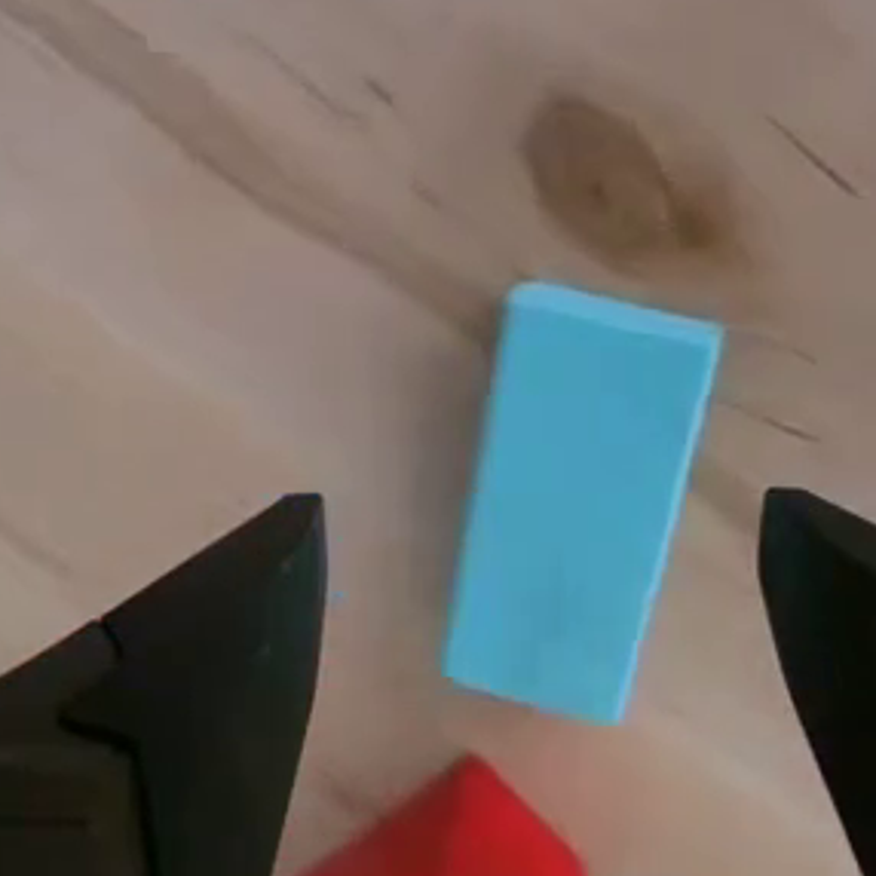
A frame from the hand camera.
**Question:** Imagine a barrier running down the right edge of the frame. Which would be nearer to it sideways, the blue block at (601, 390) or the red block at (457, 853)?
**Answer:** the blue block

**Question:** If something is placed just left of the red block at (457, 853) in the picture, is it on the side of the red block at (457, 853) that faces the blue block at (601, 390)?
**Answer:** no

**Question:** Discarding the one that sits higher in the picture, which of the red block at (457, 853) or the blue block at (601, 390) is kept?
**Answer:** the red block

